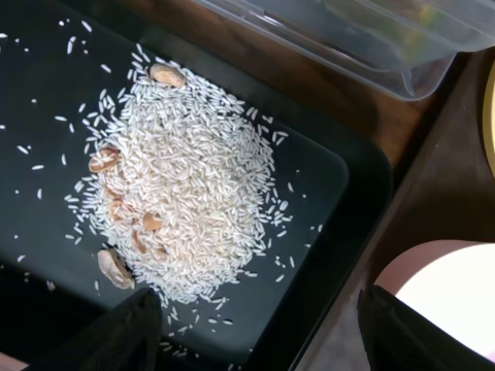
[request] Figure out the three-component gripper-frame offset to the container @ (389,41). Report lengths in cm.
[reply] right 7.3 centimeters, up 6.3 centimeters, forward 12.8 centimeters
[request] Where does the black tray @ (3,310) sit laterally compared with the fingertips, in cm?
[reply] left 14.7 centimeters
[request] depth of the black tray
Report lengths in cm.
[reply] about 19.3 centimeters
[request] Need the vertical delta between the gripper's pointing axis and the black tray in gripper coordinates. Report lengths in cm.
[reply] down 7.8 centimeters
